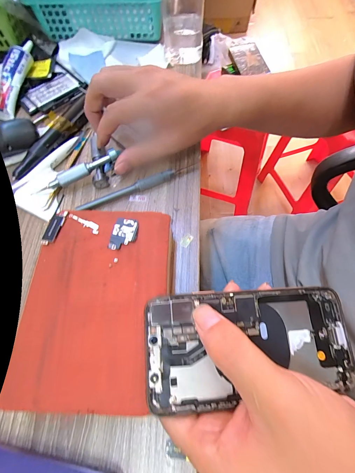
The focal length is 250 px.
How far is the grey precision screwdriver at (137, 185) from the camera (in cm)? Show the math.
Edges: (75, 209), (196, 166)
Actual size parallel to the image plane ~ 14.9 cm
Apparent size = sqrt((196 - 75)**2 + (209 - 166)**2) = 128 px
Distance = focal length * actual size / apparent size = 250 * 14.9 / 128 = 29.1 cm
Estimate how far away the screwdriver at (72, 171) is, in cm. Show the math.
Edges: (33, 193), (119, 150)
Actual size parallel to the image plane ~ 11.1 cm
Apparent size = sqrt((119 - 33)**2 + (193 - 150)**2) = 96 px
Distance = focal length * actual size / apparent size = 250 * 11.1 / 96 = 28.9 cm
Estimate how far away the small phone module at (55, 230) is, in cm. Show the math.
Edges: (62, 212), (45, 245)
Actual size parallel to the image plane ~ 3.5 cm
Apparent size = sqrt((62 - 45)**2 + (245 - 212)**2) = 37 px
Distance = focal length * actual size / apparent size = 250 * 3.5 / 37 = 23.6 cm
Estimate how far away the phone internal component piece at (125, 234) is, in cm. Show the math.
Edges: (118, 218), (118, 250)
Actual size parallel to the image plane ~ 2.8 cm
Apparent size = 250 - 218 = 32 px
Distance = focal length * actual size / apparent size = 250 * 2.8 / 32 = 21.9 cm
